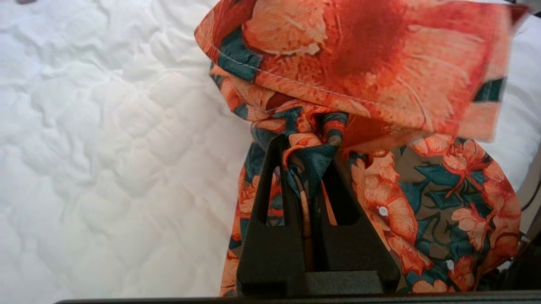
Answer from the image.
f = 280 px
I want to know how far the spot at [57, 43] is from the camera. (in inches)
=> Around 16.8 inches
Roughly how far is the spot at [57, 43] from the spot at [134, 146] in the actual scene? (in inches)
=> Around 9.0 inches
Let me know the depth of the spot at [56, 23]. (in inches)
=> Around 17.5 inches
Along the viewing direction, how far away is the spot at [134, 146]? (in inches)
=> Around 14.7 inches
